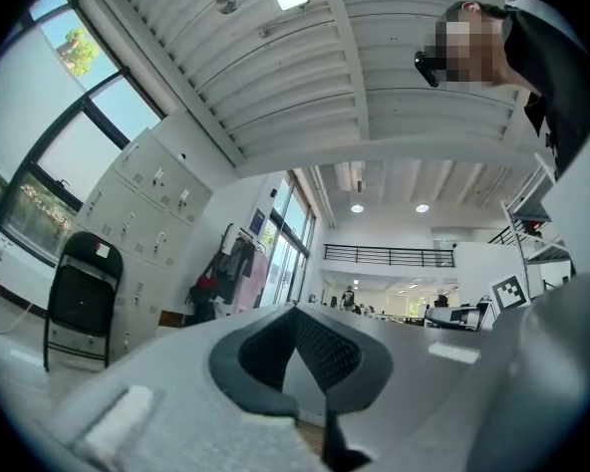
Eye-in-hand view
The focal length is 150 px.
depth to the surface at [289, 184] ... 4.6 m
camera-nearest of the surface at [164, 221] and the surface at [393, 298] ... the surface at [164, 221]
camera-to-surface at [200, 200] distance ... 1.3 m
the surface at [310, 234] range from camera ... 6.6 m
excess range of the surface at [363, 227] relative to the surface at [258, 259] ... 4.6 m
